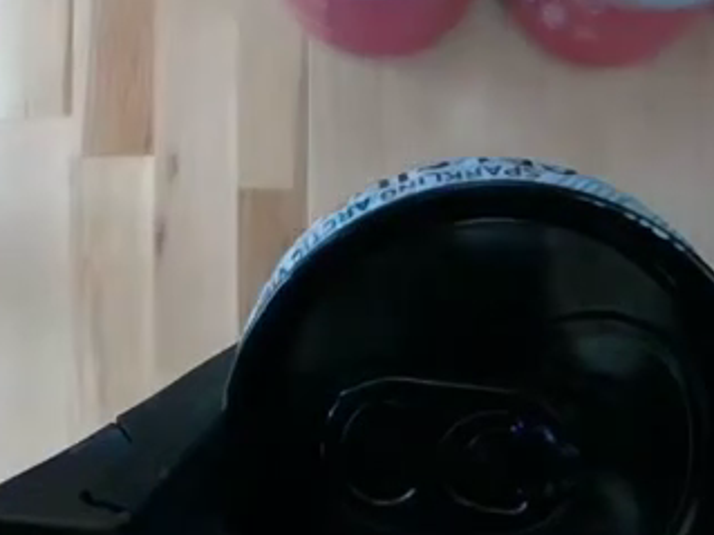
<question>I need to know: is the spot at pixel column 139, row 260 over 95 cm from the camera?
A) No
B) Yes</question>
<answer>A) No</answer>
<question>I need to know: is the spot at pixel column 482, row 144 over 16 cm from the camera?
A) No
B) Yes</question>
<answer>B) Yes</answer>
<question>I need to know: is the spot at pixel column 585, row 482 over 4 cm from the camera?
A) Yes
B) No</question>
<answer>A) Yes</answer>
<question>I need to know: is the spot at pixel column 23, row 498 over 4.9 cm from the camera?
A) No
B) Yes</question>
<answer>B) Yes</answer>
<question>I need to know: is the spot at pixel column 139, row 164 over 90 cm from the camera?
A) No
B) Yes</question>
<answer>A) No</answer>
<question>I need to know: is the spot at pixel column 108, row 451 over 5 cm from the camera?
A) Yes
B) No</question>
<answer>A) Yes</answer>
